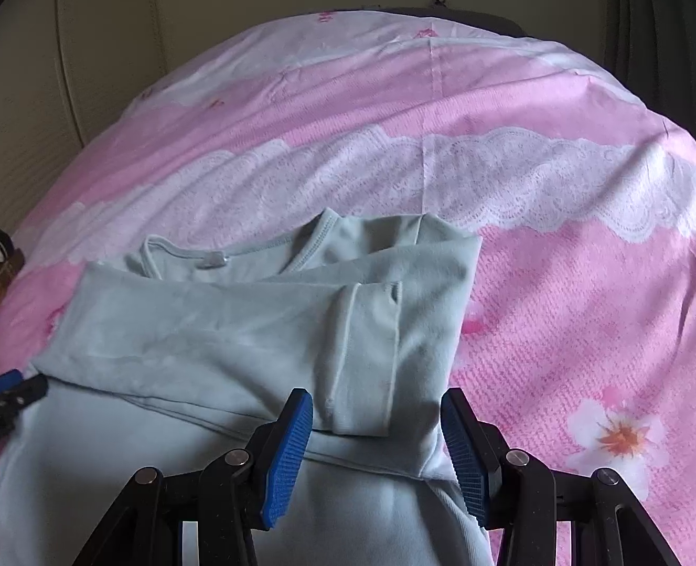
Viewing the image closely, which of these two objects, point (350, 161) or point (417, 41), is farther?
point (417, 41)

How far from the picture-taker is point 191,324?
184mm

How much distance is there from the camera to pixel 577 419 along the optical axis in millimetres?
110

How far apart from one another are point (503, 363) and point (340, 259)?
11.1 cm

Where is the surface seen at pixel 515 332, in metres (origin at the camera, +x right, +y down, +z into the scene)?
(0.087, 0.025, 0.149)

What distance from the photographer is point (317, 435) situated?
12.8cm

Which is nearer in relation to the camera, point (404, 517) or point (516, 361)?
point (404, 517)

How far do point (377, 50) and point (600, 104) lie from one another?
339 mm

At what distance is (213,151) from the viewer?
313mm

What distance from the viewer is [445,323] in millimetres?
147

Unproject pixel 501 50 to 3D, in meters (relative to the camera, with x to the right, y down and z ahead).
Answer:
(0.225, -0.370, 0.362)

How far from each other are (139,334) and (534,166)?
1.036 ft

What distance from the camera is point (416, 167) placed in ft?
0.802

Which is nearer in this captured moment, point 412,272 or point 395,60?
point 412,272

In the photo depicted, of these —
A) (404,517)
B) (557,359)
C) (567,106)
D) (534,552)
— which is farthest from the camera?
(567,106)

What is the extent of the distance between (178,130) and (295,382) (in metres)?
0.487

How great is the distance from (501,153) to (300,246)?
0.180 m

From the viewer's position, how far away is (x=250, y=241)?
24.4 cm

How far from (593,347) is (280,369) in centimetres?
16.1

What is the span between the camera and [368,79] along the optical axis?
0.366 m

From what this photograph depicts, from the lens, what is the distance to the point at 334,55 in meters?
0.452

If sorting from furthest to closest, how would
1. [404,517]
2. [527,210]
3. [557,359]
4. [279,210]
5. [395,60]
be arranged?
[395,60] > [279,210] > [527,210] > [557,359] > [404,517]

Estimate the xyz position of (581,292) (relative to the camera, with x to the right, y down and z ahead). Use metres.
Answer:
(0.136, 0.003, 0.153)
